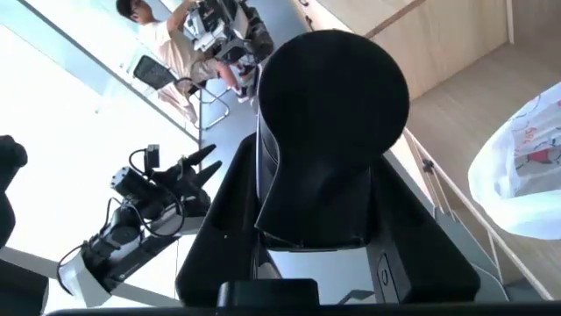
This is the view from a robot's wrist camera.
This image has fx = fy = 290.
**Give me the range from the camera to the surface at (89, 249).**
58.1 cm

**If I'm looking through this camera, how far away is the surface at (159, 222)?**
58.3 cm

**Give me the range from the camera to the surface at (128, 247).**
59.2 cm

